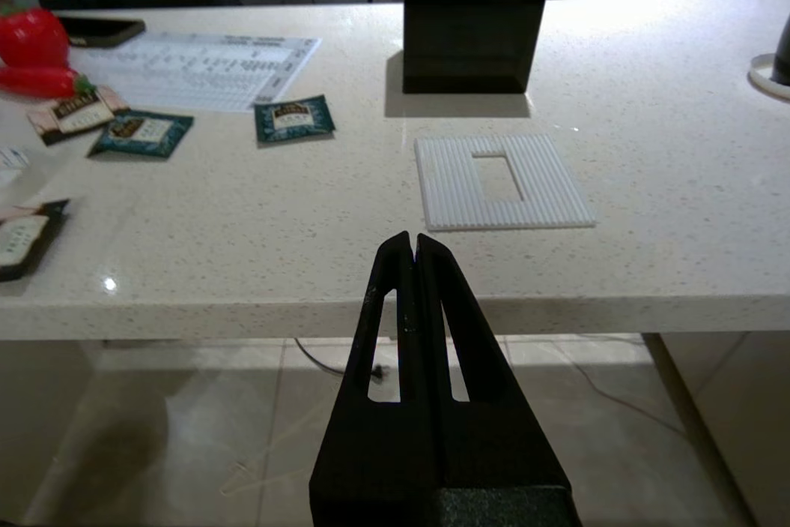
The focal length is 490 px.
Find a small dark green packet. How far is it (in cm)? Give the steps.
Position in the image: (289, 121)
Edge pixels: (256, 124), (329, 114)
Apparent span = √((329 - 256)² + (124 - 114)²) = 74 px
True span ≈ 7.1 cm
Distance from the camera = focal length × true span / apparent span = 490 × 7.1 / 74 = 47.0 cm
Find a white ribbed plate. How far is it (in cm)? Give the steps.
Position in the image: (552, 205)
Edge pixels: (421, 184), (574, 180)
Apparent span = √((574 - 421)² + (184 - 180)²) = 153 px
True span ≈ 12.4 cm
Distance from the camera = focal length × true span / apparent span = 490 × 12.4 / 153 = 39.7 cm
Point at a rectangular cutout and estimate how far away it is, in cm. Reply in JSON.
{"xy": [495, 173], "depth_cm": 40.7}
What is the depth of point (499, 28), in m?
0.47
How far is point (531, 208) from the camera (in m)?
0.37
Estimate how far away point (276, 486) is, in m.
1.06
